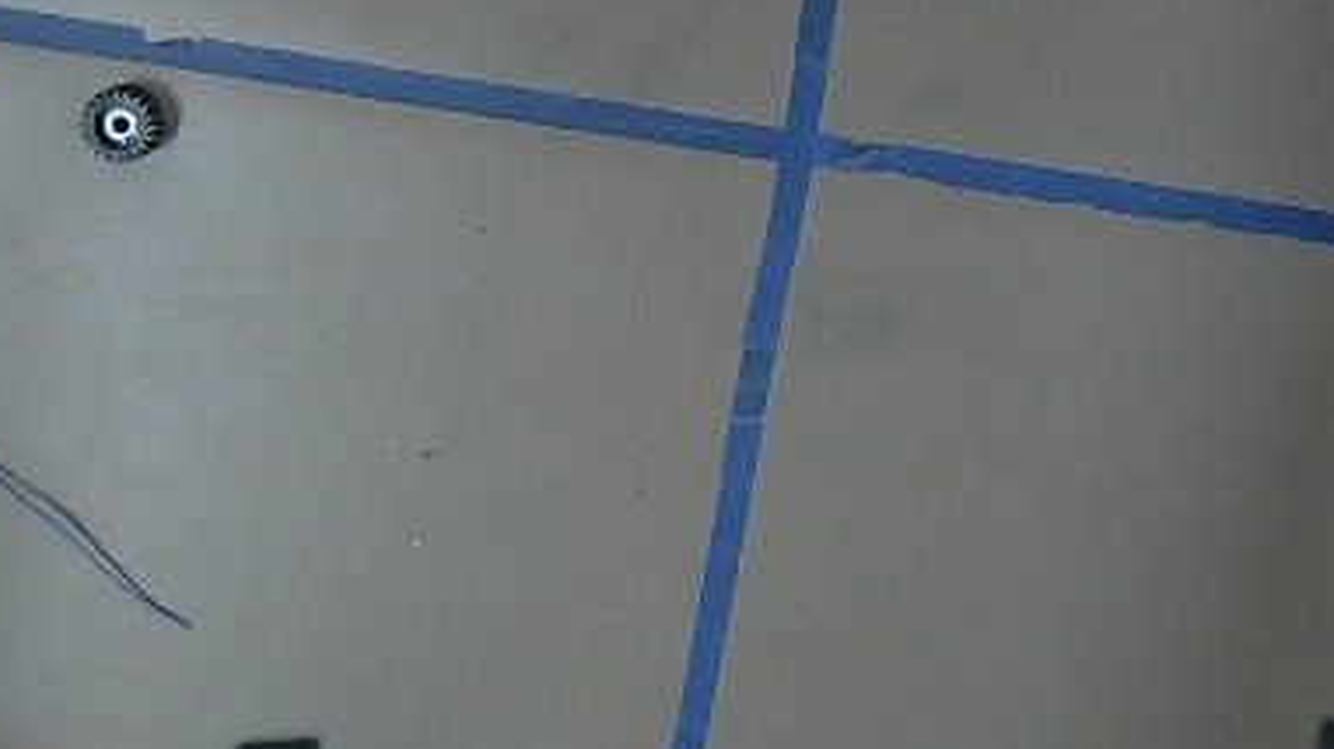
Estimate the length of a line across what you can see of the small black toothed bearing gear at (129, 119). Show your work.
Real size ≈ 2.6 cm
Opposite edges: (89, 146), (164, 96)
Apparent size = √((164 - 89)² + (146 - 96)²) = 90 px
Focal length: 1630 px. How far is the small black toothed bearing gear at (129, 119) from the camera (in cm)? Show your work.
Depth = focal length · real size / apparent size = 1630 · 2.6 / 90 = 47.1 cm
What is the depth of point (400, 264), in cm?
48.1
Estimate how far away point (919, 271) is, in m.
0.49
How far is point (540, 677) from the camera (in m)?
0.51
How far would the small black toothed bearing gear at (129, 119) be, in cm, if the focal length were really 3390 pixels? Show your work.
Depth = focal length · real size / apparent size = 3390 · 2.6 / 90 = 97.9 cm
